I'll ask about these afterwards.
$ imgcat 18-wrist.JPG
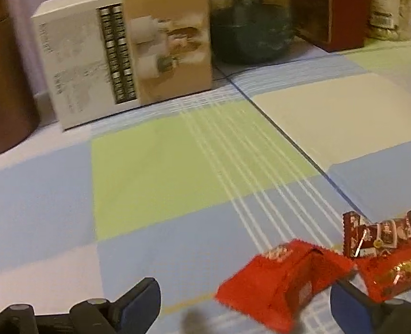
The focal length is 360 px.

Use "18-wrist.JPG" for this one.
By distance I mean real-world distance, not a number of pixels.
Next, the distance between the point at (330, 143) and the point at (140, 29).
8.7 inches
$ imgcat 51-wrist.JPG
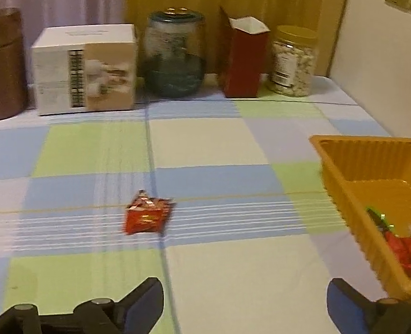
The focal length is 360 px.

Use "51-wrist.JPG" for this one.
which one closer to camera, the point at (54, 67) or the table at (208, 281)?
The table at (208, 281)
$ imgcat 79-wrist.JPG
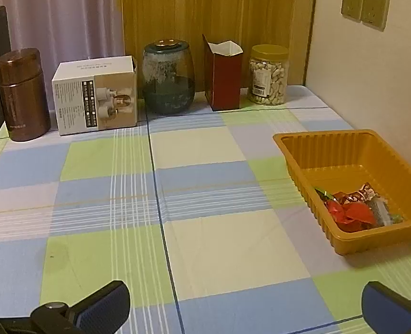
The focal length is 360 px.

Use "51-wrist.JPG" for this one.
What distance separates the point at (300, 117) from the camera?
26.5 inches
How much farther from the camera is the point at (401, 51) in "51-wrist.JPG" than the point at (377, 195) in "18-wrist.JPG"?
14.3 inches
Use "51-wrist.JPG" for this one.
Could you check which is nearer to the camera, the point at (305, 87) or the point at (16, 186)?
The point at (16, 186)
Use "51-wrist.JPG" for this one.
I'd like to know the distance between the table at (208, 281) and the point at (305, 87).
20.8 inches
